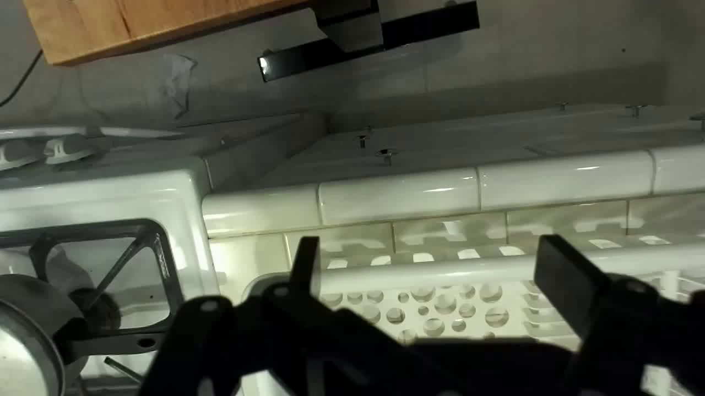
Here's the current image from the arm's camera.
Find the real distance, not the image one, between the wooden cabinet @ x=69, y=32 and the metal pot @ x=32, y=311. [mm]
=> 287 millimetres
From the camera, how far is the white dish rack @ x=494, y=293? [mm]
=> 410 millimetres
